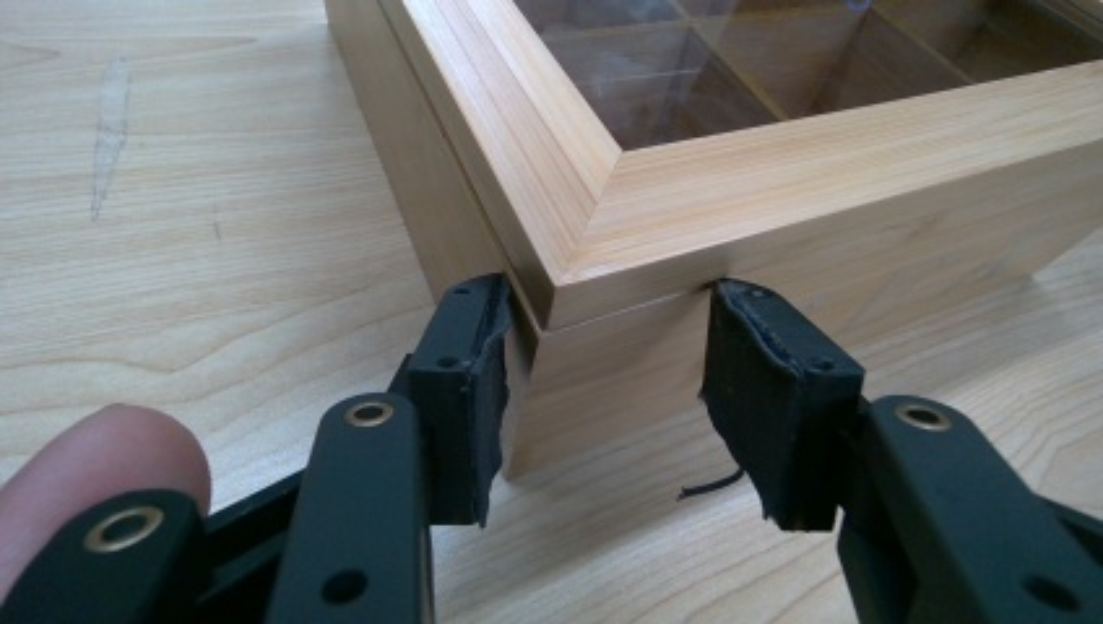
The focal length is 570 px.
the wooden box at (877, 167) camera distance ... 12.0 centimetres
